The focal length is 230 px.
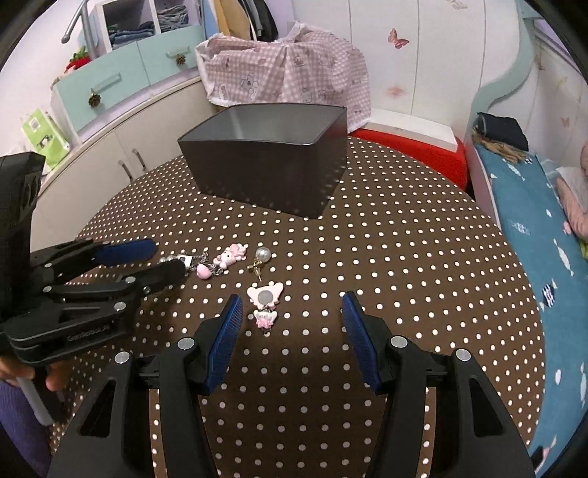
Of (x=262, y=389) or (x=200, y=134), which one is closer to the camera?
(x=262, y=389)

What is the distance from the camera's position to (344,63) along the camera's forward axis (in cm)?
81.6

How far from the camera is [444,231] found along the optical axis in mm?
164

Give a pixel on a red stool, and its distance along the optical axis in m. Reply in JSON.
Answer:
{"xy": [412, 147], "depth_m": 0.981}

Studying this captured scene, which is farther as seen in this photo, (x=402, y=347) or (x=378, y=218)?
(x=378, y=218)

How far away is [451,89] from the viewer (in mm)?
838

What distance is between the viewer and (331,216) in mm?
190

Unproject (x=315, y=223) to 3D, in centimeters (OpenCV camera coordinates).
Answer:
(2.2, -1.8, 18.7)

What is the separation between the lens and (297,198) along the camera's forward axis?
18.1 centimetres

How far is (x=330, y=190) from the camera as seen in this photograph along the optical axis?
19.8 cm

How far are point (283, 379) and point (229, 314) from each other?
53 millimetres

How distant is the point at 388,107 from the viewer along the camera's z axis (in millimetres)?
1161

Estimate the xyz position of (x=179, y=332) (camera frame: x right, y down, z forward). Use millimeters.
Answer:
(-78, 62, 140)

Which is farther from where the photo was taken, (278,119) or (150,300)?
(278,119)

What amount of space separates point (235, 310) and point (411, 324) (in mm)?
107

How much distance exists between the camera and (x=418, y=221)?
6.87 inches

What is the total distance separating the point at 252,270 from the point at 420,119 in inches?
57.99

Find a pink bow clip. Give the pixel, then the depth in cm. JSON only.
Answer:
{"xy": [265, 296], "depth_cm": 14.4}

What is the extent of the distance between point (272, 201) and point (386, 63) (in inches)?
55.47
